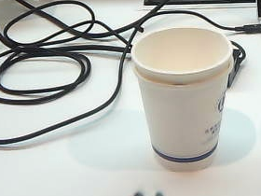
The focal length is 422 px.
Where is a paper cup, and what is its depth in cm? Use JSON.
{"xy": [184, 95], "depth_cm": 28.3}
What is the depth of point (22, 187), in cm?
31.5
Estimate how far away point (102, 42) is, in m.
0.52
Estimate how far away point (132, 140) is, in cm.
35.9
